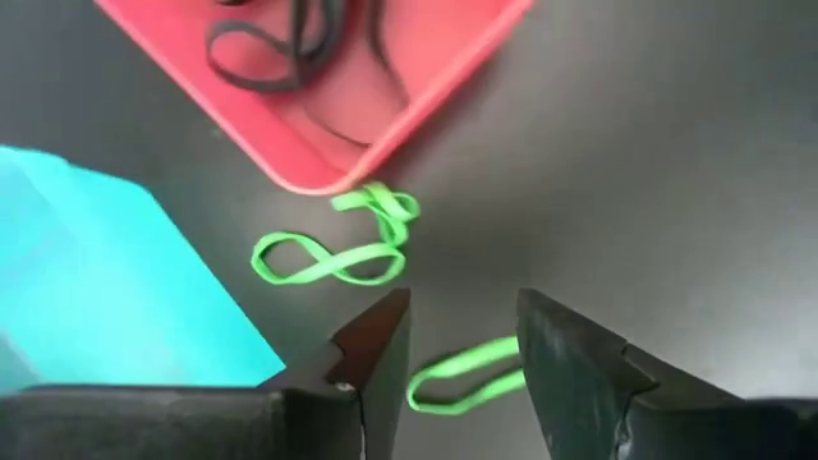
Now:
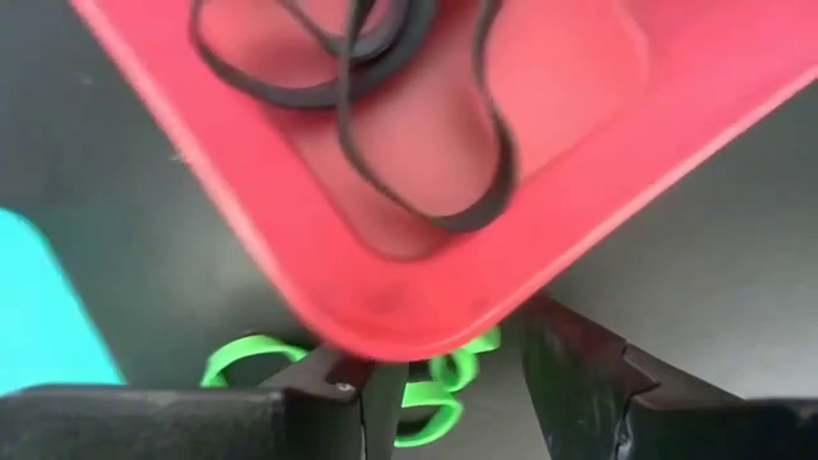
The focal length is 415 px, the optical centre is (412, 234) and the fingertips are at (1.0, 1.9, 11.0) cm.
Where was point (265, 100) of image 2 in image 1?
[255, 90]
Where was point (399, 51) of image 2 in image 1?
[328, 46]
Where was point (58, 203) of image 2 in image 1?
[153, 174]
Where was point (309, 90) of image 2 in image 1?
[279, 79]
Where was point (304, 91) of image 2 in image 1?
[276, 80]
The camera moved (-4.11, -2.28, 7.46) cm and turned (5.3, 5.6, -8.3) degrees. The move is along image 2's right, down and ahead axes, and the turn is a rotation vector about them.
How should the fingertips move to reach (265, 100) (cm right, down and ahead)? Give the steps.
Same point in image 1: (255, 90)
Lens distortion: small
Corrected for the turn = (255, 90) rotated by (-5.3, -5.6, 8.3) degrees = (233, 103)
Parallax in x = 233 - 265 = -32 px
Pixels from centre = 233 - 412 = -179 px
Depth = (focal length × move right - pixels from centre × move ahead) / parallax = (415 × (-4.11) - (-179) × 7.46) / (-32) = (-1705.65 - (-1335.34)) / (-32) = -370.31 / (-32) = 11.6 cm
Right of the camera = (x - centre x) × depth / focal length = (265 - 412) × 11.6 / 415 = -4.1 cm
Down from the camera = (y - centre y) × depth / focal length = (100 - 234) × 11.6 / 415 = -3.7 cm
From the fingertips = (right, down, depth) - fingertips = (-4.1, -3.7, 11.6) - (1.0, 1.9, 11.0) = (-5.1, -5.6, 0.6) cm
Between the fingers? no
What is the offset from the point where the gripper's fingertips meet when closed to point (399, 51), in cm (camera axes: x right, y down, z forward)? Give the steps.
Same point in image 1: (328, 46)
Lens distortion: small
Corrected for the turn = (328, 46) rotated by (-5.3, -5.6, 8.3) degrees = (314, 74)
Parallax in x = 314 - 399 = -85 px
Pixels from centre = 314 - 412 = -98 px
Depth = (focal length × move right - pixels from centre × move ahead) / parallax = (415 × (-4.11) - (-98) × 7.46) / (-85) = (-1705.65 - (-731.08)) / (-85) = -974.57 / (-85) = 11.5 cm
Right of the camera = (x - centre x) × depth / focal length = (399 - 412) × 11.5 / 415 = -0.4 cm
Down from the camera = (y - centre y) × depth / focal length = (51 - 234) × 11.5 / 415 = -5.1 cm
From the fingertips = (right, down, depth) - fingertips = (-0.4, -5.1, 11.5) - (1.0, 1.9, 11.0) = (-1.4, -7.0, 0.5) cm
Between the fingers? no
